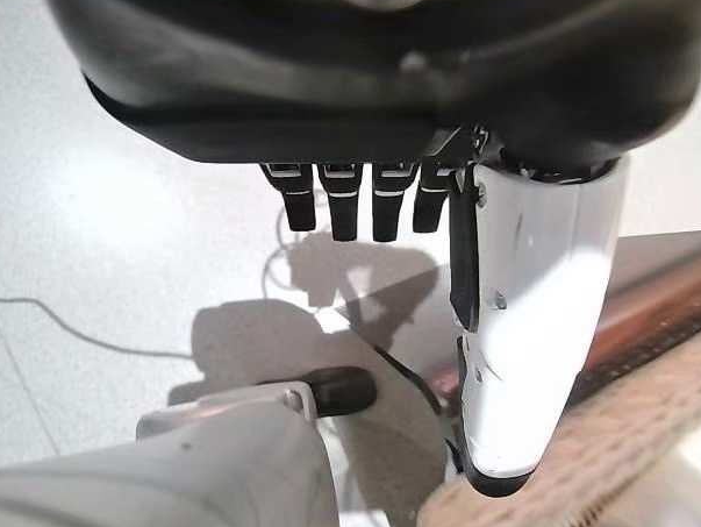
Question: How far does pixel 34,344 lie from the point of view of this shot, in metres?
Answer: 0.485 metres

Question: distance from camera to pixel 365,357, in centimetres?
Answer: 52.1 centimetres

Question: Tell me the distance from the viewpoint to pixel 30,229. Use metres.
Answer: 0.502 metres

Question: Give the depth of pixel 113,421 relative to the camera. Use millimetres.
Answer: 484 millimetres

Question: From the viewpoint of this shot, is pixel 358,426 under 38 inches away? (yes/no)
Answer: Yes

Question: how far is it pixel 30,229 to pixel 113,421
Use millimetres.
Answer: 268 millimetres

